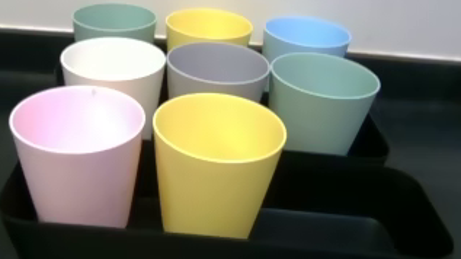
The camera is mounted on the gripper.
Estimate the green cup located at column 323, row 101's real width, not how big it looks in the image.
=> ~6.8 cm
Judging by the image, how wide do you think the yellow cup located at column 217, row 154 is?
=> ~6.4 cm
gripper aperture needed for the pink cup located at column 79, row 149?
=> ~6.5 cm
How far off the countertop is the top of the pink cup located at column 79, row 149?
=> ~9.2 cm
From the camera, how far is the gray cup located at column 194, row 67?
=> ~37.1 cm
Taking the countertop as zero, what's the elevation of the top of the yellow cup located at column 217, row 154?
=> ~9.1 cm
